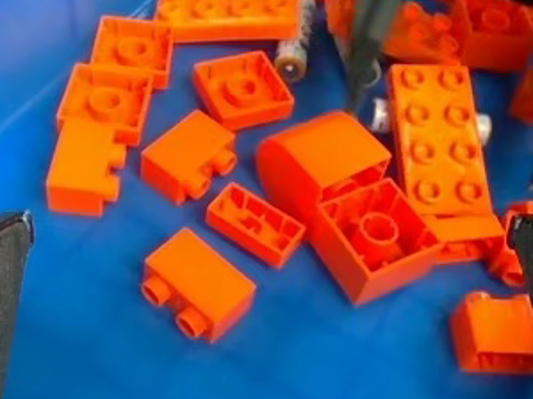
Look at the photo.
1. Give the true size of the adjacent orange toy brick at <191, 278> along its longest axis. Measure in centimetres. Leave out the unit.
3.1
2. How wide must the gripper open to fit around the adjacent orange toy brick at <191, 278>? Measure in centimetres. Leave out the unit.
2.1
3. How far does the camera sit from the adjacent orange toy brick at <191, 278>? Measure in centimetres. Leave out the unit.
20.8
